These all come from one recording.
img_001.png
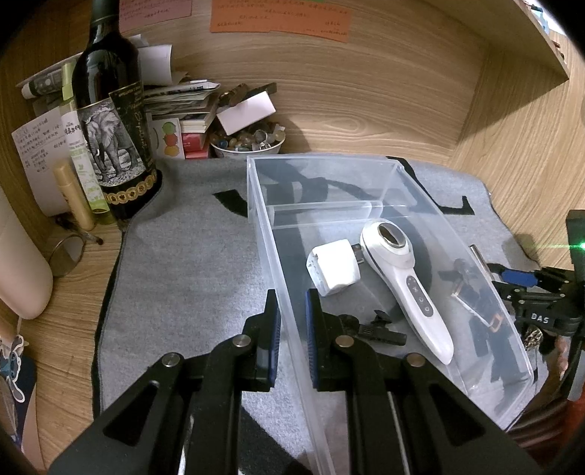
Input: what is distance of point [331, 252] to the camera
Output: around 174 mm
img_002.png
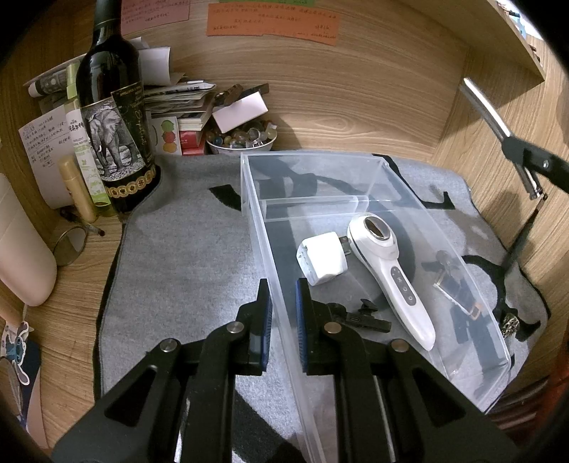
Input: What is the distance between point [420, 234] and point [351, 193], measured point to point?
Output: around 102 mm
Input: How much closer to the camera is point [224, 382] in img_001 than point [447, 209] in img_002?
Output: 253 mm
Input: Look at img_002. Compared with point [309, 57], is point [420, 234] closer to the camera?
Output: yep
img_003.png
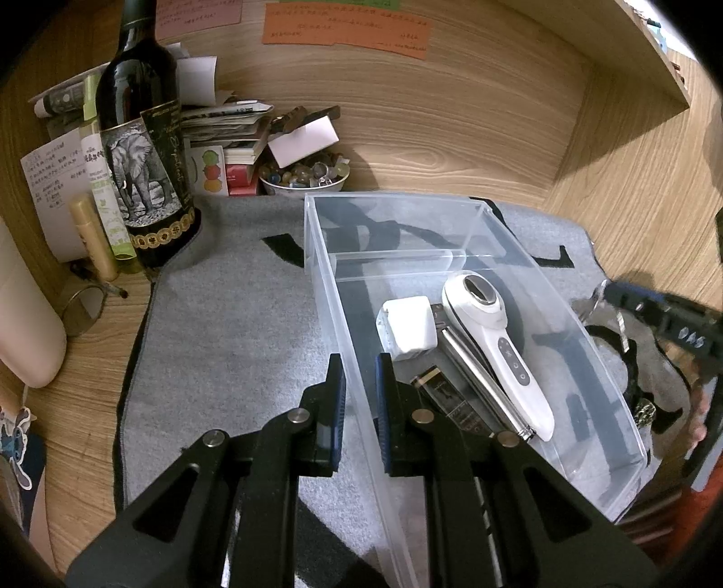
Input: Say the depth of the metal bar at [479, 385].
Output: around 172 mm
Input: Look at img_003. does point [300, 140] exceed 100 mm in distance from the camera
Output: yep
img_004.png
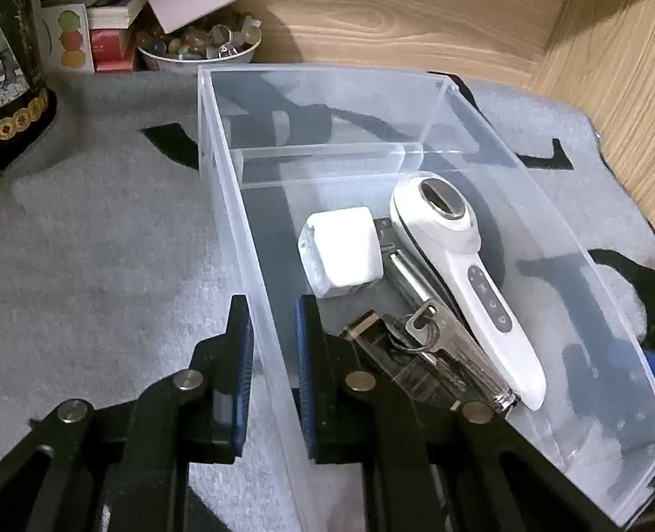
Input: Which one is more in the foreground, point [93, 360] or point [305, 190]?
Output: point [93, 360]
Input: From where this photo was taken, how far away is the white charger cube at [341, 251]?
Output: around 170 mm
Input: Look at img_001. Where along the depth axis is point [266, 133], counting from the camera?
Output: around 291 mm
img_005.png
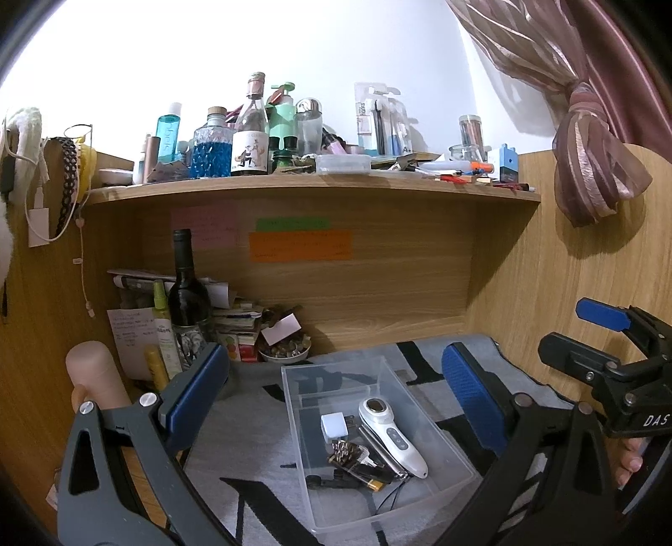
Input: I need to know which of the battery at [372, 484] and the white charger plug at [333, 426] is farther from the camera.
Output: the white charger plug
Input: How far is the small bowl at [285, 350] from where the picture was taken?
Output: around 461 mm
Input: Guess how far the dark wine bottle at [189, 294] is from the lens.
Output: around 324 mm
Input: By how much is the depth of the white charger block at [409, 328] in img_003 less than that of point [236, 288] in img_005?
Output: 340 mm
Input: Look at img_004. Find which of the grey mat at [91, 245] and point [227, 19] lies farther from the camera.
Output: point [227, 19]
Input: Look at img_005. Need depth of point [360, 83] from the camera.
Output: around 422 mm
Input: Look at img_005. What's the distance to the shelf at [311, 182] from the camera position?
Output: around 288 mm
